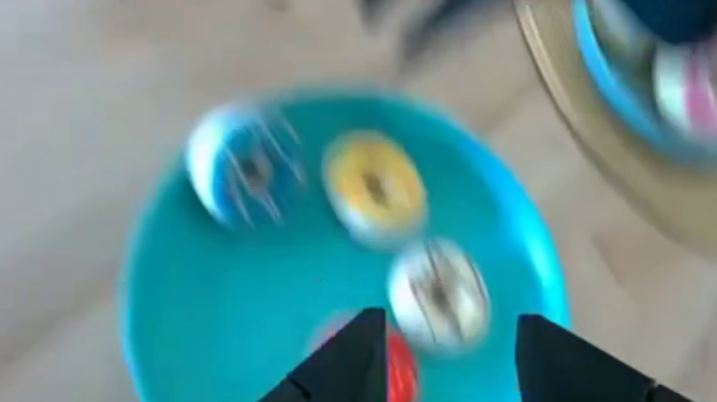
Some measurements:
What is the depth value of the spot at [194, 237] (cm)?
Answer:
It's about 25.4 cm away.
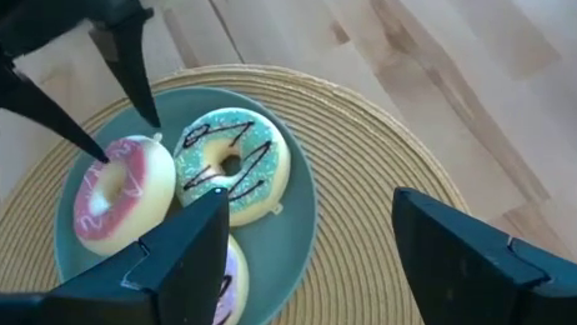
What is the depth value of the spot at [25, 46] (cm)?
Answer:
It's about 20.1 cm away.
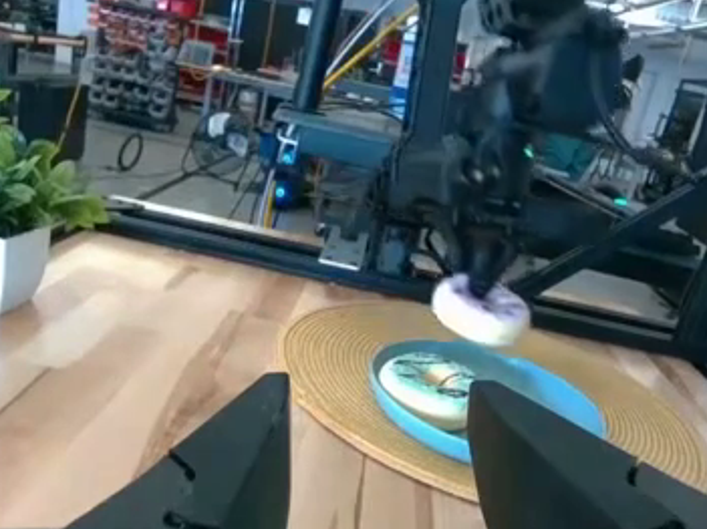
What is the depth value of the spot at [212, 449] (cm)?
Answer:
It's about 7.5 cm away.
